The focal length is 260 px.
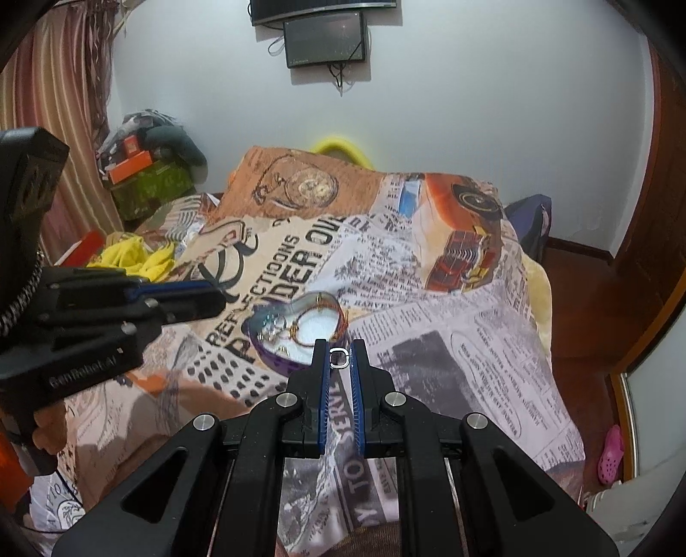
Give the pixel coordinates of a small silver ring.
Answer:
(338, 357)

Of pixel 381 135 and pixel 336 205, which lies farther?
pixel 381 135

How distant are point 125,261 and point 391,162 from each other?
129.2cm

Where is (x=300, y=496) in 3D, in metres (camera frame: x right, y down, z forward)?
(-0.026, 0.162, 0.152)

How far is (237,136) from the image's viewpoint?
1358 millimetres

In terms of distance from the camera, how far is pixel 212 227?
59.7cm

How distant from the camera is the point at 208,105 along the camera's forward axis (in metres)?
1.224

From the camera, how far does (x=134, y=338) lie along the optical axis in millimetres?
81

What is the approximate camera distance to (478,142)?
1.085 metres

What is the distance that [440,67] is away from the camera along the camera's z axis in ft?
2.890

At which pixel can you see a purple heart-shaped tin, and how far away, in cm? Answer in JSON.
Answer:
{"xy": [274, 362], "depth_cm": 24.1}

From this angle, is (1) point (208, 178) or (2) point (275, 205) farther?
(1) point (208, 178)

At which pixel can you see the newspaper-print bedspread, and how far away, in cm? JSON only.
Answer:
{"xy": [450, 342], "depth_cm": 25.4}

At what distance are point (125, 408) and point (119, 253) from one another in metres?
0.558

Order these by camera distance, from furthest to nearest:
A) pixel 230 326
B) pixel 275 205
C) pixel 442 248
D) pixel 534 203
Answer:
pixel 534 203, pixel 275 205, pixel 442 248, pixel 230 326

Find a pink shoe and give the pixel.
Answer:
(611, 454)

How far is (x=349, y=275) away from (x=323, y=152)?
3.912ft

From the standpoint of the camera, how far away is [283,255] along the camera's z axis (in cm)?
38.5

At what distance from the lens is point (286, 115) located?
1.233 meters

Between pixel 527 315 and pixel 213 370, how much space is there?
433 millimetres

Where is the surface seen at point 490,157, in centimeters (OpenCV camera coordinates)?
(83.4, -67.5, 111.7)
